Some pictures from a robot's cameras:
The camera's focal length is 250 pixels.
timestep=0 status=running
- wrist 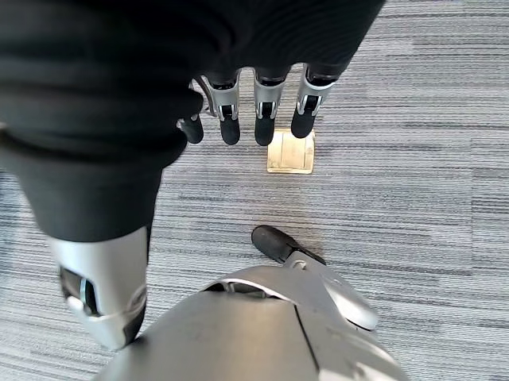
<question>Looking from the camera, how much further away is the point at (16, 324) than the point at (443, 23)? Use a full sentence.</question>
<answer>The depth gap between the point at (443, 23) and the farther point at (16, 324) is 11.3 cm.</answer>
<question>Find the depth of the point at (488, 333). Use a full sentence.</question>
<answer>The point at (488, 333) has a depth from the camera of 50.3 cm.</answer>
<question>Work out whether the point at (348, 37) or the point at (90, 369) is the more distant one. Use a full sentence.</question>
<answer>Of the point at (348, 37) and the point at (90, 369), the camera is farther from the point at (90, 369).</answer>
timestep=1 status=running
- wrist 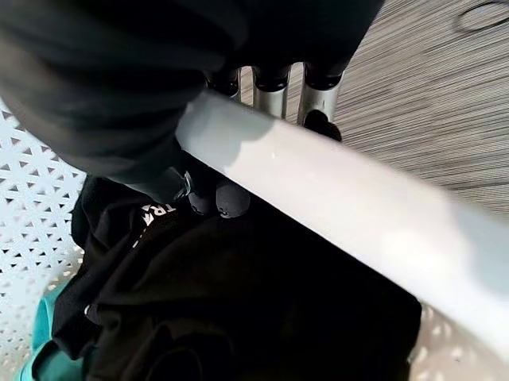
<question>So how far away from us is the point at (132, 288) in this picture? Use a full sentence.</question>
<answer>In camera coordinates, the point at (132, 288) has a depth of 12.5 cm.</answer>
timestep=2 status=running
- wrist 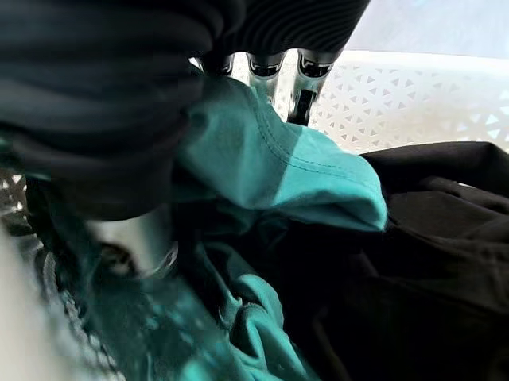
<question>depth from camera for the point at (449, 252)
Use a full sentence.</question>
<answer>Seen from the camera, the point at (449, 252) lies at a depth of 10.8 cm.</answer>
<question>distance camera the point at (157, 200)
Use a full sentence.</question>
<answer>The point at (157, 200) appears at a camera distance of 7.6 cm.</answer>
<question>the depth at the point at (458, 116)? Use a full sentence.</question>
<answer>Relative to the camera, the point at (458, 116) sits at a depth of 21.7 cm.</answer>
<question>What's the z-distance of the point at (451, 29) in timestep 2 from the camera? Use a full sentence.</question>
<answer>The estimated depth of the point at (451, 29) in timestep 2 from the camera is 34.1 cm.</answer>
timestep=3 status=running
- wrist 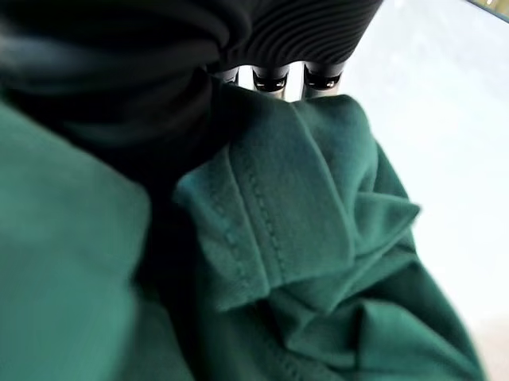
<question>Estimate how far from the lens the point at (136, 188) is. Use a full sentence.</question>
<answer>Measured from the camera, the point at (136, 188) is 7.1 cm away.</answer>
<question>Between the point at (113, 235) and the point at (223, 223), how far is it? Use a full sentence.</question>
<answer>The real-world distance between the point at (223, 223) and the point at (113, 235) is approximately 3.0 cm.</answer>
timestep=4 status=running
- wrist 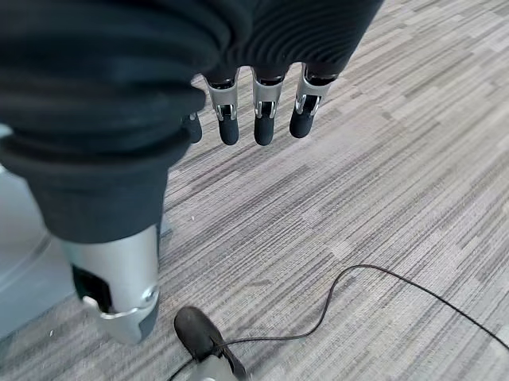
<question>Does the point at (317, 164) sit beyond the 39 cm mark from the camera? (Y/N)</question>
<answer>Y</answer>
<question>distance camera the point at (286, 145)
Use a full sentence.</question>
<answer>The distance from the camera to the point at (286, 145) is 70.6 cm.</answer>
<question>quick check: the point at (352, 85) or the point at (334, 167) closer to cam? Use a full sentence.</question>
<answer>Of the two, the point at (352, 85) and the point at (334, 167), the one nearest the camera is the point at (334, 167).</answer>
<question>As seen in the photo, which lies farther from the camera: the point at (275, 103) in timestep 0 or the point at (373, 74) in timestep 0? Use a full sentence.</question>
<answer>Looking at the point at (275, 103) in timestep 0 and the point at (373, 74) in timestep 0, the one further back is the point at (373, 74) in timestep 0.</answer>
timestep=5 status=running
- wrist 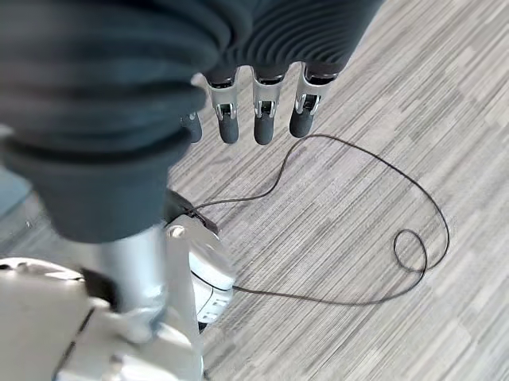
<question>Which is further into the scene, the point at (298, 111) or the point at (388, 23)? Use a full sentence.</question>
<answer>Of the point at (298, 111) and the point at (388, 23), the more distant from the viewpoint is the point at (388, 23).</answer>
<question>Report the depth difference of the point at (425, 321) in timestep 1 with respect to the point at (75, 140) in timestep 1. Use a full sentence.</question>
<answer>Behind the point at (75, 140) in timestep 1, at a greater camera distance, sits the point at (425, 321) in timestep 1, by 2.1 cm.</answer>
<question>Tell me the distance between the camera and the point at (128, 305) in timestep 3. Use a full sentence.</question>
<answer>From where the picture was taken, the point at (128, 305) in timestep 3 is about 6.6 cm away.</answer>
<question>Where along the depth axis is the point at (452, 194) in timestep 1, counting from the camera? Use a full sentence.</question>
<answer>In camera coordinates, the point at (452, 194) in timestep 1 has a depth of 6.5 cm.</answer>
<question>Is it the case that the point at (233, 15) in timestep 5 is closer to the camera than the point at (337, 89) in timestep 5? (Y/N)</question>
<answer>Y</answer>
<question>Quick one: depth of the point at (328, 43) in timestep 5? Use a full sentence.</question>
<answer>The distance from the camera to the point at (328, 43) in timestep 5 is 8.1 cm.</answer>
